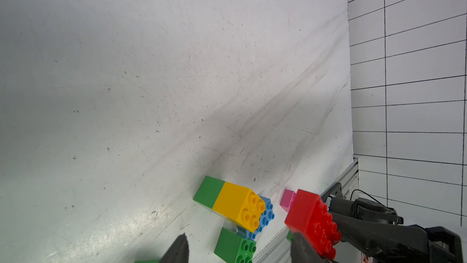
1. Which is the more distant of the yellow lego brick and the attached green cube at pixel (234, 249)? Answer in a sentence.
The attached green cube sits farther back.
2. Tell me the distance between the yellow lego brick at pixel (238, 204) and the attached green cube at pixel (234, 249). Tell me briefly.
Estimated: 9 cm.
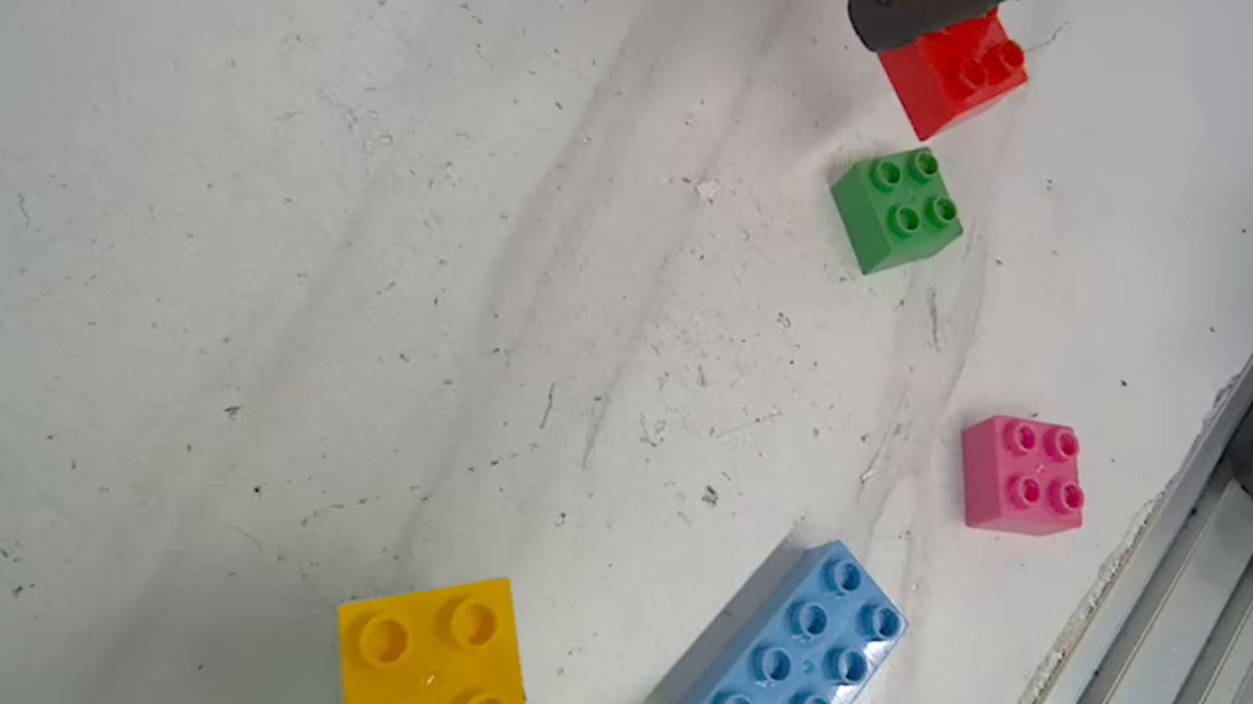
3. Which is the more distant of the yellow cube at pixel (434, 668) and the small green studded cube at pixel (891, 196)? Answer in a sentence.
The small green studded cube sits farther back.
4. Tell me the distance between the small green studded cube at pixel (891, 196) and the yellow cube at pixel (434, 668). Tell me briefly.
Estimated: 21 cm.
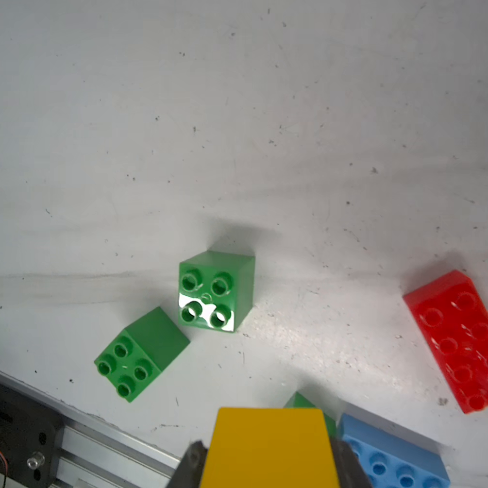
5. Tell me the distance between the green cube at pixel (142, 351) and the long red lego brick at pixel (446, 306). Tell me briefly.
Estimated: 16 cm.
